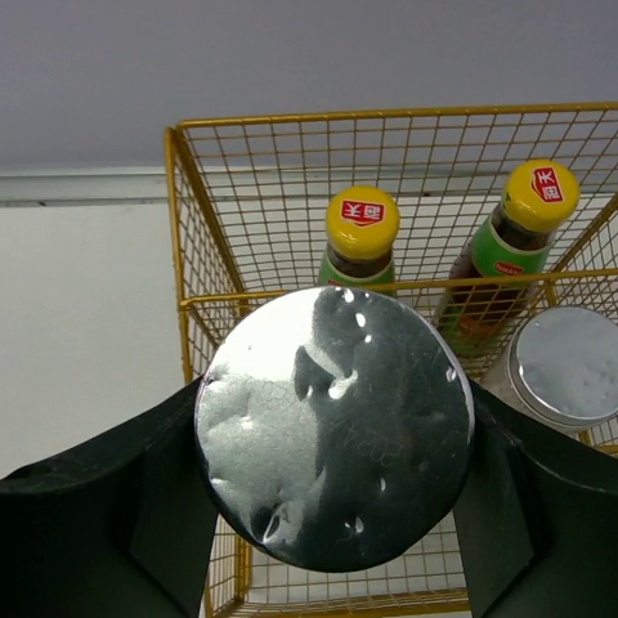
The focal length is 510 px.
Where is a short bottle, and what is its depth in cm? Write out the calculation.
Position in the image: (362, 215)
Edge pixels: (328, 233), (394, 238)
Span in pixels = √((394 - 328)² + (238 - 233)²) = 66 px
True span ≈ 2.9 cm
Distance from the camera = focal length × true span / span in pixels = 510 × 2.9 / 66 = 22.4 cm
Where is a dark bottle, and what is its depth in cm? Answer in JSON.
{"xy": [511, 243], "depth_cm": 24.7}
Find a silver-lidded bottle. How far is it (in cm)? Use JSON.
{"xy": [565, 372], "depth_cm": 23.4}
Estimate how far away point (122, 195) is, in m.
0.501
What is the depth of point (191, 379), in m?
0.240
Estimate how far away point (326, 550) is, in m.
0.096
